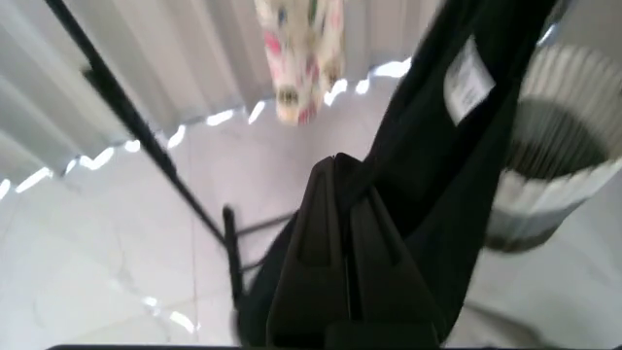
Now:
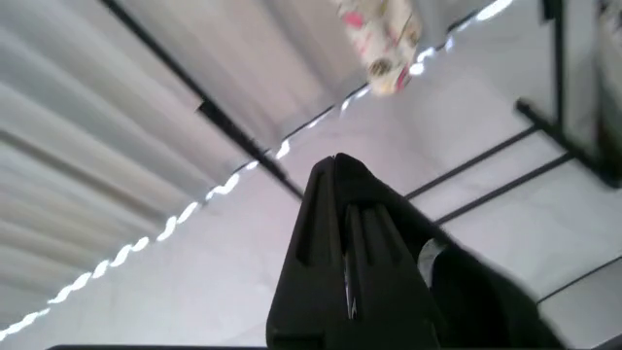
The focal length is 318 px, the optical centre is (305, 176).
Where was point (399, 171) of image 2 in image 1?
[292, 190]
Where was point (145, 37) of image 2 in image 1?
out of view
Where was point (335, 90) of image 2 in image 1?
[249, 93]
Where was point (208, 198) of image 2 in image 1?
[68, 169]
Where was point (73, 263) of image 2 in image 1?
out of view
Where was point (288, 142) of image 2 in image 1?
[184, 129]
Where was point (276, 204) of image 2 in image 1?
[154, 194]
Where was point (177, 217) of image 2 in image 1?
[14, 183]
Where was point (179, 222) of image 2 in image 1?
[17, 189]
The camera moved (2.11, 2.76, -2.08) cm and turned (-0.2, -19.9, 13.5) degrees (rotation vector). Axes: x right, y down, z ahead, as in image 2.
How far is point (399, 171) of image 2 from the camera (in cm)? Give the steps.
In image 1: (292, 190)
Lens distortion: small
Corrected for the turn = (292, 190) rotated by (0.2, 19.9, -13.5) degrees = (408, 179)
Shift in x = 408 − 399 = 9 px, too small to triangulate
Depth ≈ 119.2 cm
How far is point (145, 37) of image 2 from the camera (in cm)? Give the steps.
In image 1: out of view, so can't triangulate
Depth ≈ 57.4 cm
